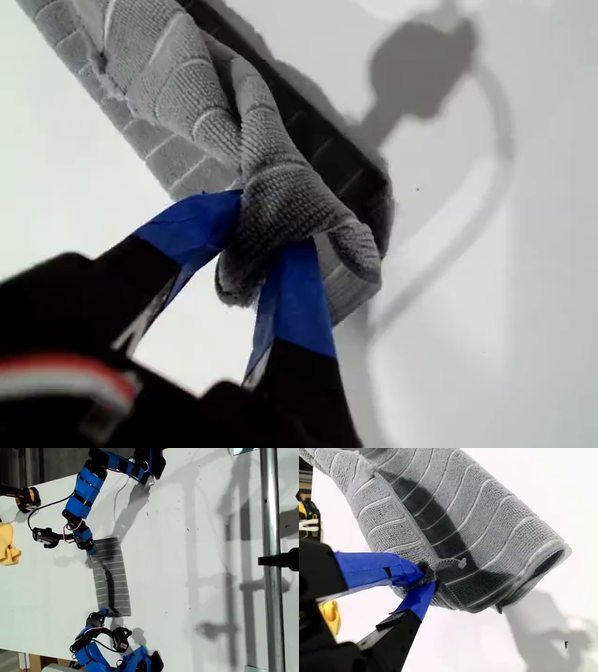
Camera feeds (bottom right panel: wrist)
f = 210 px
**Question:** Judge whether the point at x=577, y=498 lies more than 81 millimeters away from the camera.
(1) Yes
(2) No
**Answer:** (1) Yes

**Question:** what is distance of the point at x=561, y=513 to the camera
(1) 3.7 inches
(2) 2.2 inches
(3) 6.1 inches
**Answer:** (3) 6.1 inches

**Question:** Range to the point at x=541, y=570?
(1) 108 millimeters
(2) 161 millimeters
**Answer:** (2) 161 millimeters

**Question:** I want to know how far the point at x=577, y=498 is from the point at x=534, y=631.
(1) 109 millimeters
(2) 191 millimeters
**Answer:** (1) 109 millimeters

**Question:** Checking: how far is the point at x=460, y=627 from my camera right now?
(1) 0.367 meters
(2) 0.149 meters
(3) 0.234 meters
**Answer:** (3) 0.234 meters

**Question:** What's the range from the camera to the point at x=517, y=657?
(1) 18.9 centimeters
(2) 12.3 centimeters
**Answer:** (1) 18.9 centimeters

